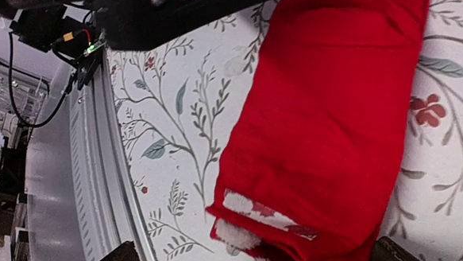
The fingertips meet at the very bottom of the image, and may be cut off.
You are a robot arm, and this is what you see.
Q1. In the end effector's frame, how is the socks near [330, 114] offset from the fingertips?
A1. right 35 millimeters / up 38 millimeters / forward 48 millimeters

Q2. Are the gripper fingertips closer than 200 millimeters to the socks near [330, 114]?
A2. yes

